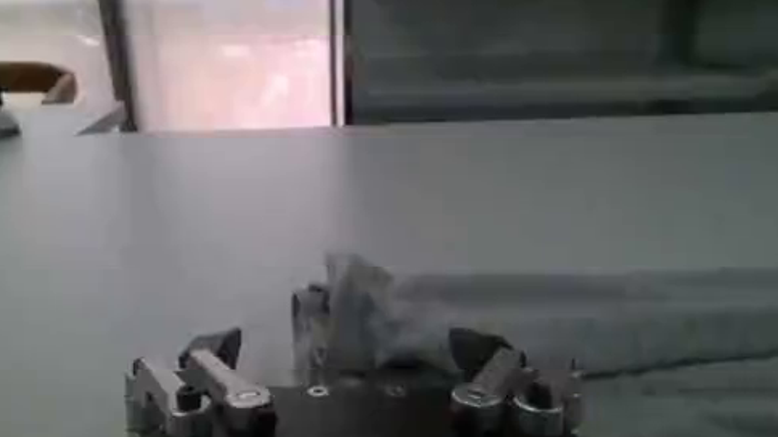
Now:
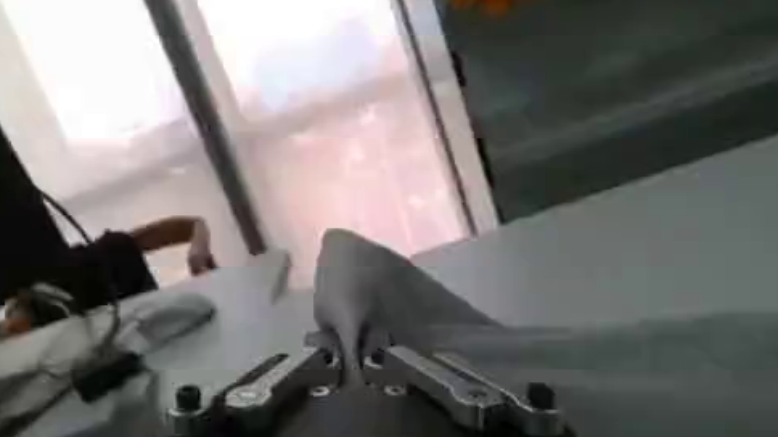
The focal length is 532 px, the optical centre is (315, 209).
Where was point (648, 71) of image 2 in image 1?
[525, 64]
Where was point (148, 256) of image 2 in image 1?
[6, 95]
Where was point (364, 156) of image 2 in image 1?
[257, 64]
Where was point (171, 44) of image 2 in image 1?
out of view
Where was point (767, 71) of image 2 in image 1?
[605, 90]
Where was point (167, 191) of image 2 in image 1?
[45, 35]
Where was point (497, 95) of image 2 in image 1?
[393, 42]
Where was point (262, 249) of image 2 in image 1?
[132, 126]
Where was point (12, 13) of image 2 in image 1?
out of view
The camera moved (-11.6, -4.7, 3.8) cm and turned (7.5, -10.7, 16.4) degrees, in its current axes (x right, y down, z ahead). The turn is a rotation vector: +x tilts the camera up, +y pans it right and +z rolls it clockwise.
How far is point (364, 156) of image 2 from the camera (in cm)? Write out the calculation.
Match in image 1: (257, 64)
Lens distortion: small
Corrected for the turn = (257, 64) rotated by (-7.5, 10.7, -16.4) degrees = (328, 144)
Parallax in x = 328 − 364 = -36 px
Pixels from centre = 328 − 315 = 13 px
Depth = (focal length × move right − pixels from centre × move ahead) ÷ parallax = (532 × (-11.6) − 13 × 3.8) ÷ (-36) = (-6171.2 − 49.4) ÷ (-36) = -6220.6 ÷ (-36) = 172.8 cm
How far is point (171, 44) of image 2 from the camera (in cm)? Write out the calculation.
Match in image 1: out of view, so can't triangulate
Depth by eye ≈ 170.7 cm
